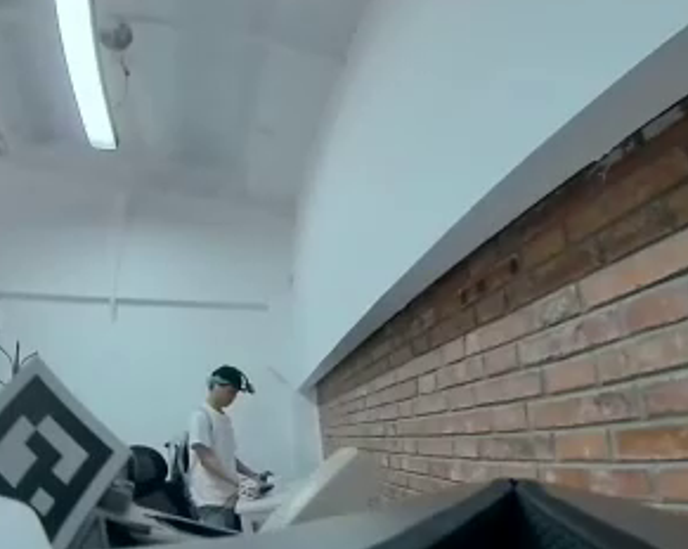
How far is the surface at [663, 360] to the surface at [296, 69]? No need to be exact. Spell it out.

Two hundred fifty-seven centimetres

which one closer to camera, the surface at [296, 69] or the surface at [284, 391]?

The surface at [296, 69]

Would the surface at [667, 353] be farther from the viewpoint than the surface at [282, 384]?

No

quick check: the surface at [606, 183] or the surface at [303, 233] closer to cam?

The surface at [606, 183]

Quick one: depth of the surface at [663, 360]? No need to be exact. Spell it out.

Thirty-one centimetres

